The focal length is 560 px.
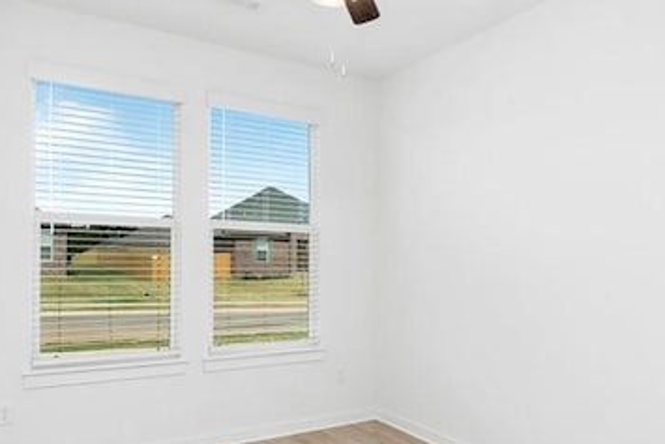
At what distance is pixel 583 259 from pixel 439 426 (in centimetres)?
165

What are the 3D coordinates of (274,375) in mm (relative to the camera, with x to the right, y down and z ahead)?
(-439, 1166, 4175)

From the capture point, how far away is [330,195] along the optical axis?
180 inches

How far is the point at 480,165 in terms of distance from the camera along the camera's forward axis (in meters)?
3.81

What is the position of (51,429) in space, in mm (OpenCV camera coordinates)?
(-1707, 1266, 3309)

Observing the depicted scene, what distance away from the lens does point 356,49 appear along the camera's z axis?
4153mm

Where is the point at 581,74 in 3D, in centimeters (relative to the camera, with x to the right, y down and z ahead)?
(138, -81, 317)

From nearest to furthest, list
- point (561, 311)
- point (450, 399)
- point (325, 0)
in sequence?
point (325, 0) → point (561, 311) → point (450, 399)

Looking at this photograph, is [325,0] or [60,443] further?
[60,443]

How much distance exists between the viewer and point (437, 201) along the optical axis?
415cm

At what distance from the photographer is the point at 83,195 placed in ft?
11.7

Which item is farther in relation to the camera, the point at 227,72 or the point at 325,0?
the point at 227,72

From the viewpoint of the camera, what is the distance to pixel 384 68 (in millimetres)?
4560

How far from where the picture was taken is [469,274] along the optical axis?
3.84m

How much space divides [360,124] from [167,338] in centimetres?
232

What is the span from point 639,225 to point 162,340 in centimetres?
298

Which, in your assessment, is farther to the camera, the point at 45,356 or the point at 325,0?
the point at 45,356

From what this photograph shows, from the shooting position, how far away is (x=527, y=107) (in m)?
3.50

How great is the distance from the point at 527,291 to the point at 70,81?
3.09m

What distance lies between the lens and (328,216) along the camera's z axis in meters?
4.54

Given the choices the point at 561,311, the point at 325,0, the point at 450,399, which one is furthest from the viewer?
the point at 450,399

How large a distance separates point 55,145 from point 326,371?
8.39ft

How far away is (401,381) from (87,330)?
2350 mm
